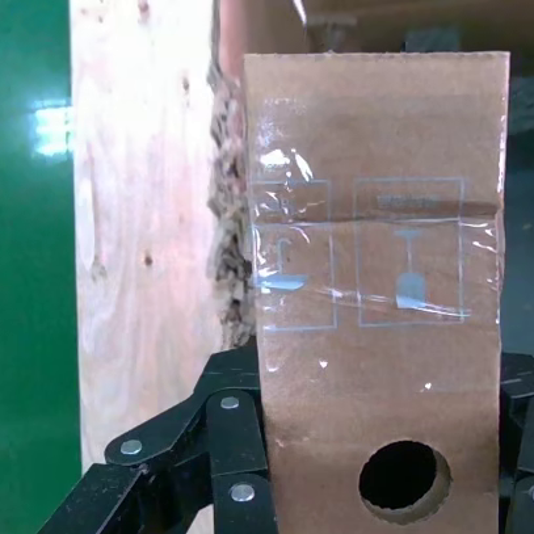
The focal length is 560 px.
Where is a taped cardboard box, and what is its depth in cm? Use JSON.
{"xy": [353, 370], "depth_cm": 12.2}
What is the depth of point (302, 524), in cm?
12.9
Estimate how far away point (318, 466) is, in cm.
12.6
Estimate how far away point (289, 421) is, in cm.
12.4
